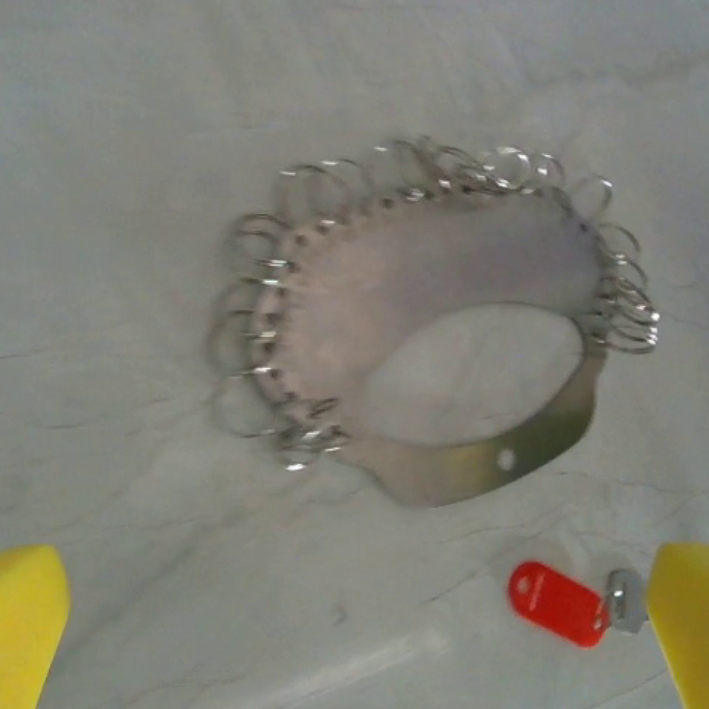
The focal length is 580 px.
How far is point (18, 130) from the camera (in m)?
0.17
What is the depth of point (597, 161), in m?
0.27
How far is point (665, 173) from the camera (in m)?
0.29
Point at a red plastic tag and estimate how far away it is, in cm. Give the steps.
Position in the image: (545, 597)
Edge pixels: (546, 628), (570, 579)
Size in the image = sqrt((570 - 546)^2 + (628 - 579)^2) = 55 px
Actual size: about 2.1 cm
Distance from the camera = focal length * actual size / size in the image = 580 * 2.1 / 55 = 22.1 cm
